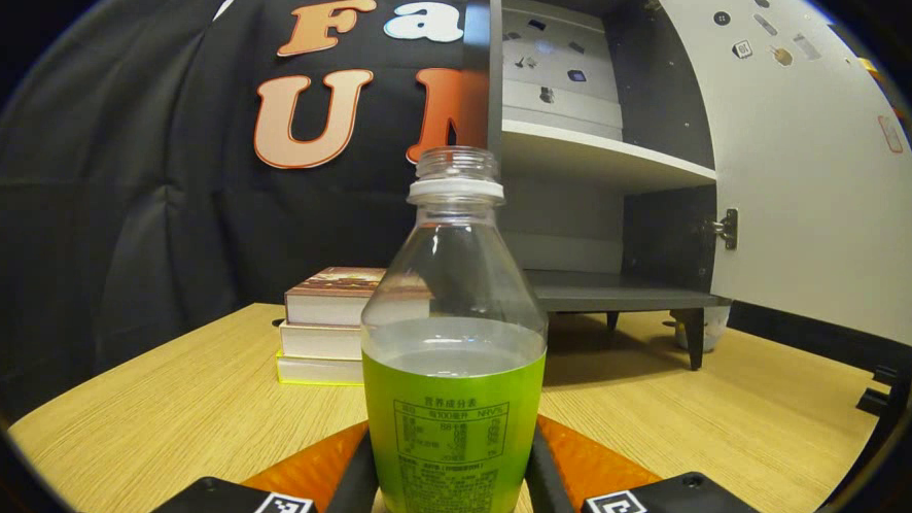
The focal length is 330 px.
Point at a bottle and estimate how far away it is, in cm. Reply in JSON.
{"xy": [453, 361], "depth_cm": 8.7}
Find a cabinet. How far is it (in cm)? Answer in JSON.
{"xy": [586, 165], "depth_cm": 42.7}
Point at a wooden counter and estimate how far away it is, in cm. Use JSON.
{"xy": [184, 402], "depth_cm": 24.8}
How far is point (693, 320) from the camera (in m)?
0.390
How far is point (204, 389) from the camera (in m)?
0.288
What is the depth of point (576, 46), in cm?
61.4
